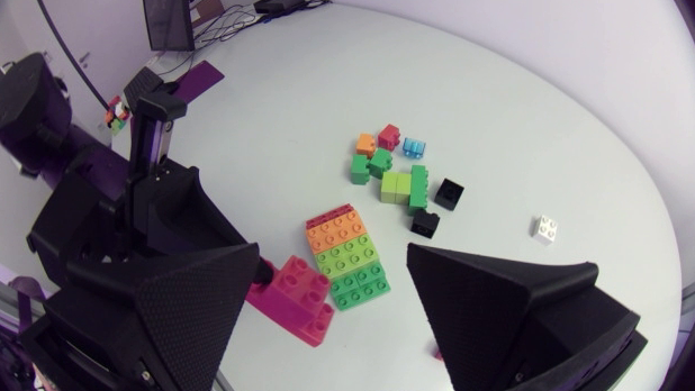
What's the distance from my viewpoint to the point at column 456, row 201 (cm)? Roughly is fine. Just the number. 32
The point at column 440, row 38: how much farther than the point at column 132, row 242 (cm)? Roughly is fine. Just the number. 45
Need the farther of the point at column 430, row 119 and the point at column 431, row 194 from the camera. point at column 430, row 119
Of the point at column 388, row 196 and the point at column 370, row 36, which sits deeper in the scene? point at column 370, row 36
